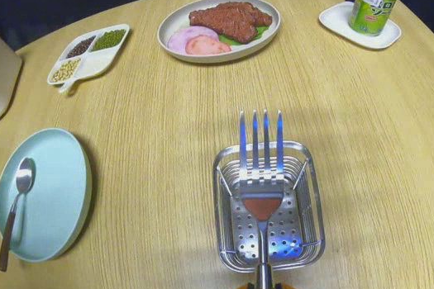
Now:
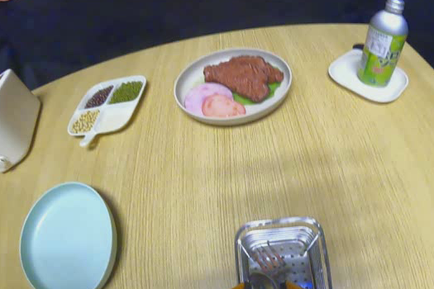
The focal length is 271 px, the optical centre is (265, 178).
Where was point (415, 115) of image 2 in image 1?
[407, 63]
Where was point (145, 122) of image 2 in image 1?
[126, 65]
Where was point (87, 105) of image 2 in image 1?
[68, 55]
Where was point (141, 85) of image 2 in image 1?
[124, 32]
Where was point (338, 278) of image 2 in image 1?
[328, 223]
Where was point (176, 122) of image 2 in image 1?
[158, 63]
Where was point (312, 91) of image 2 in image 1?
[301, 34]
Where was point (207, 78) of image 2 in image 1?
[193, 22]
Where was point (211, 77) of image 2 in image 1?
[196, 20]
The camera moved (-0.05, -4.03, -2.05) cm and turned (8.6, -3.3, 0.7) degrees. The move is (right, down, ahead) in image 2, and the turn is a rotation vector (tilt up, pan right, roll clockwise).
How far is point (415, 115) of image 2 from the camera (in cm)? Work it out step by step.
Same point in image 1: (407, 63)
Lens distortion: too large to triangulate
Depth by eye ≈ 41.2 cm
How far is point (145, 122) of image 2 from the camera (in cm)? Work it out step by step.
Same point in image 1: (126, 65)
Lens distortion: too large to triangulate
Depth by eye ≈ 44.2 cm
